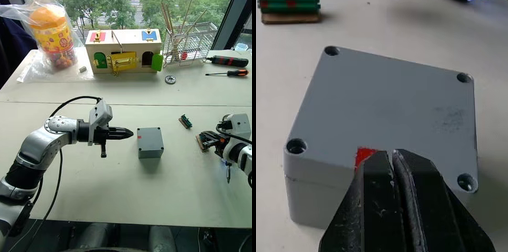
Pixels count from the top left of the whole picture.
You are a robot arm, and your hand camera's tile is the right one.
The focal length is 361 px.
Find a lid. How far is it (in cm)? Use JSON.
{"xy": [392, 108], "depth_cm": 16.2}
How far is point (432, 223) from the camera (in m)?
0.064
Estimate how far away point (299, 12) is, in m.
0.285
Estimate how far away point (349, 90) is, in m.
0.165
